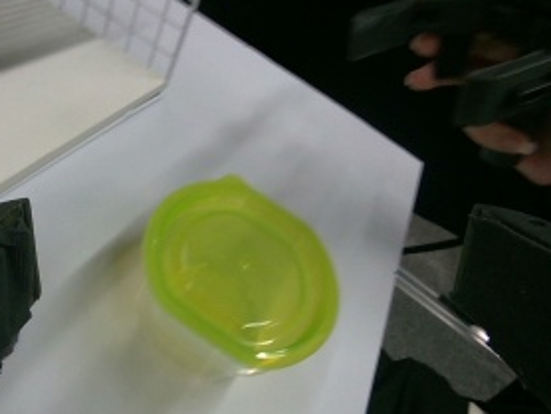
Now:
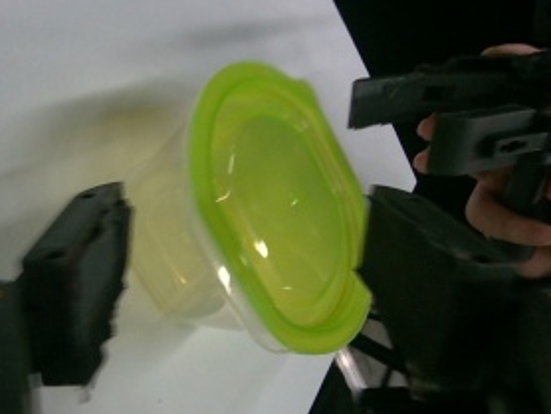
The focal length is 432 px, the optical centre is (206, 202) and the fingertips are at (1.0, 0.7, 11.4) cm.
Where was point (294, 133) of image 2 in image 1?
[233, 213]
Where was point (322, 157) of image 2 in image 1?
[264, 218]
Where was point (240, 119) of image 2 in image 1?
[184, 227]
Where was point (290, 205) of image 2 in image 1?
[242, 270]
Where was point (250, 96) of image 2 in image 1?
[188, 207]
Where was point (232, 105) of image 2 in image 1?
[176, 222]
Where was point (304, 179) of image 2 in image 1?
[251, 243]
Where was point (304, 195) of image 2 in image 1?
[253, 256]
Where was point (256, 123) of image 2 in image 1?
[198, 222]
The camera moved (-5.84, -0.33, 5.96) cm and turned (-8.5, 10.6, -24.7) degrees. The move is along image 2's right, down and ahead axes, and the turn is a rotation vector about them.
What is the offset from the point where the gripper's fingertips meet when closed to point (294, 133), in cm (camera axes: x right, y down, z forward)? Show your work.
Match in image 1: (233, 213)
Lens distortion: small
Corrected for the turn = (233, 213) rotated by (8.5, -10.6, 24.7) degrees = (162, 144)
Disparity in x = 162 - 294 = -132 px
Pixels from centre = 162 - 206 = -44 px
Depth = (focal length * move right - pixels from centre * move ahead) / disparity = (432 * (-5.84) - (-44) * 5.96) / (-132) = (-2522.88 - (-262.24)) / (-132) = -2260.64 / (-132) = 17.1 cm
Right of the camera = (x - centre x) * depth / focal length = (294 - 206) * 17.1 / 432 = 3.5 cm
Down from the camera = (y - centre y) * depth / focal length = (133 - 202) * 17.1 / 432 = -2.7 cm
Offset = (right, down, depth) - fingertips = (3.5, -2.7, 17.1) - (1.0, 0.7, 11.4) = (2.5, -3.4, 5.7) cm
If I closed now, would that point be between the fingertips? no
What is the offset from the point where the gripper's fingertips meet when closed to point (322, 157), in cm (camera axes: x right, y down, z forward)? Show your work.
Match in image 1: (264, 218)
Lens distortion: small
Corrected for the turn = (264, 218) rotated by (8.5, -10.6, 24.7) degrees = (188, 161)
Disparity in x = 188 - 322 = -134 px
Pixels from centre = 188 - 206 = -18 px
Depth = (focal length * move right - pixels from centre * move ahead) / disparity = (432 * (-5.84) - (-18) * 5.96) / (-134) = (-2522.88 - (-107.28)) / (-134) = -2415.6 / (-134) = 18.0 cm
Right of the camera = (x - centre x) * depth / focal length = (322 - 206) * 18.0 / 432 = 4.8 cm
Down from the camera = (y - centre y) * depth / focal length = (157 - 202) * 18.0 / 432 = -1.9 cm
Offset = (right, down, depth) - fingertips = (4.8, -1.9, 18.0) - (1.0, 0.7, 11.4) = (3.8, -2.6, 6.6) cm
If I closed now, would that point be between the fingertips? no
